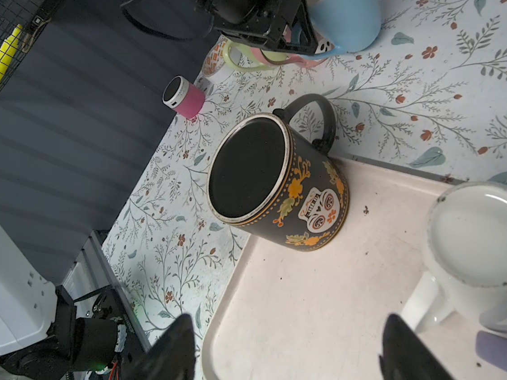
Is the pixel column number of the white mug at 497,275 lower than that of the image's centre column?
no

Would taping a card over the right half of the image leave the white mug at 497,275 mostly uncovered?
no

